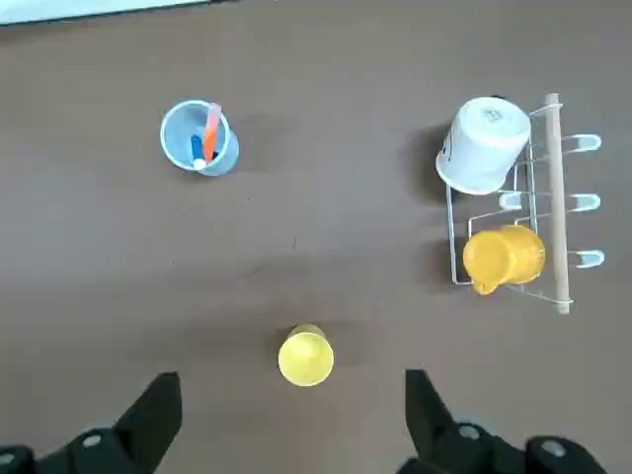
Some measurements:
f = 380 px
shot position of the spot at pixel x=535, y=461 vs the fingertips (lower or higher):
Lower.
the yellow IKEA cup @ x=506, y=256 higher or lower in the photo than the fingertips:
Higher.
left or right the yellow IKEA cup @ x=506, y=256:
Right.
